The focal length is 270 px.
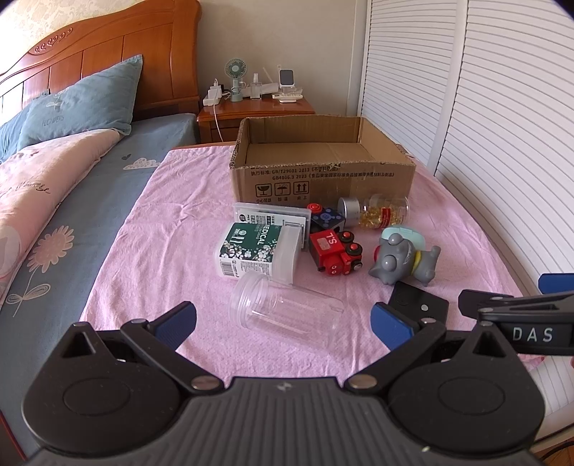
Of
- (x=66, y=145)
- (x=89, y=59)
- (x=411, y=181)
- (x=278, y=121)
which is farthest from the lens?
(x=89, y=59)

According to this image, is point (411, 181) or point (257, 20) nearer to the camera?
point (411, 181)

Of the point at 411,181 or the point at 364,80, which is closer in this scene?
the point at 411,181

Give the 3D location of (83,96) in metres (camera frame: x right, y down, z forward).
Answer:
(-0.830, -0.603, 0.754)

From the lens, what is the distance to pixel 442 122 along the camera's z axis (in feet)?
2.054

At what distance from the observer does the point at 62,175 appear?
53.4cm

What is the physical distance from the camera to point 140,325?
87 millimetres

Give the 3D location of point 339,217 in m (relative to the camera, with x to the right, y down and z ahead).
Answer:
(0.070, -0.030, 0.325)

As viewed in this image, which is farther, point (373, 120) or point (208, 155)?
point (373, 120)

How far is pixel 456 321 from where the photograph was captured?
23.6 centimetres

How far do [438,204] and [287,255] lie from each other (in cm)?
30.7

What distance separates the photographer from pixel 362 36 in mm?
1036

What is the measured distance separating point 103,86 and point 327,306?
1178 millimetres

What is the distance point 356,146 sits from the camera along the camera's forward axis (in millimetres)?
528

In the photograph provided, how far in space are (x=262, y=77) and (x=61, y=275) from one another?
1253mm

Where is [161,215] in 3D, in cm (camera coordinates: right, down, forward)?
(-18.4, -3.8, 37.4)

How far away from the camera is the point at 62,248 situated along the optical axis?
42.7 centimetres

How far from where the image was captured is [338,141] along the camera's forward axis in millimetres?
540

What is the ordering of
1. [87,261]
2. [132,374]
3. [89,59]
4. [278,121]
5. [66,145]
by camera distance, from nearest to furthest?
[132,374], [87,261], [278,121], [66,145], [89,59]

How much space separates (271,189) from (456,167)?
0.584 m

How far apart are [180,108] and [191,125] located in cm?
19.7

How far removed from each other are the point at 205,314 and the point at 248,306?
4.4 centimetres

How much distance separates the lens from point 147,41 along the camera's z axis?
0.844 meters
